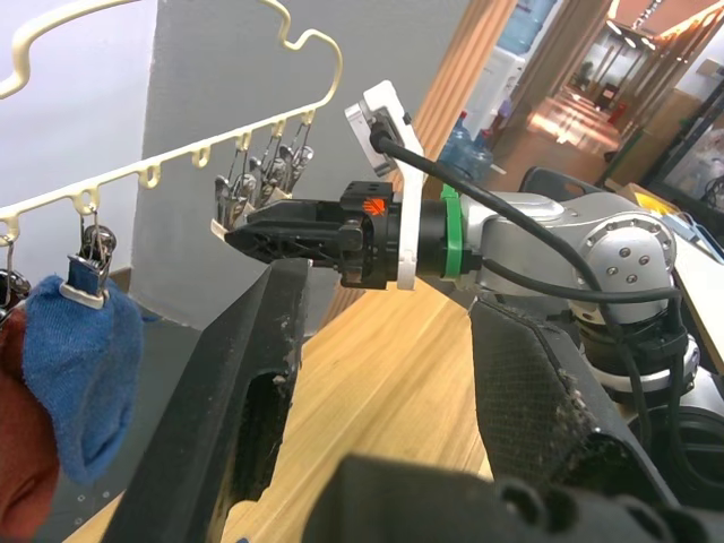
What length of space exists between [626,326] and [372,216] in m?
0.162

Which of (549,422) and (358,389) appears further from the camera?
(358,389)

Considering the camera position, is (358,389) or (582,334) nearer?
(582,334)

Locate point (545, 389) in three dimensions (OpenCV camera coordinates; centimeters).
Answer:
(2.9, 1.9, 7.0)

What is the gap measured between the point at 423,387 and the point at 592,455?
0.498 metres

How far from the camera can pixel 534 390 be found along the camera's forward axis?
2.85 inches

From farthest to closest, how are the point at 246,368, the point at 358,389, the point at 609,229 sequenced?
the point at 358,389
the point at 609,229
the point at 246,368

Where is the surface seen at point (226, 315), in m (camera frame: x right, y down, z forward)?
(-0.022, 0.007, 0.076)

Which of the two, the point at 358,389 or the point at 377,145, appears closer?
the point at 377,145

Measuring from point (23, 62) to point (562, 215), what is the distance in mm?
257

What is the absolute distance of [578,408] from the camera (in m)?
0.063

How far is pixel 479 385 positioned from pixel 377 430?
413 mm

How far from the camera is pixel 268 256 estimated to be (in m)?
0.269

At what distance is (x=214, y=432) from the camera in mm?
55

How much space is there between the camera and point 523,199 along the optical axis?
10.50 inches

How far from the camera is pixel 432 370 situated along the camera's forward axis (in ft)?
1.862

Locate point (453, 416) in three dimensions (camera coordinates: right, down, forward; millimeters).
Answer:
(108, 167, 514)

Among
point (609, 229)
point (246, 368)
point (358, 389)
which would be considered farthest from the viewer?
point (358, 389)

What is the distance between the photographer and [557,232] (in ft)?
0.785

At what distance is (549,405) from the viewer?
0.068m

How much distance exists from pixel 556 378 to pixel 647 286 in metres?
0.214

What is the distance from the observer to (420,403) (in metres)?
0.523

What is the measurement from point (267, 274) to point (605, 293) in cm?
21.3
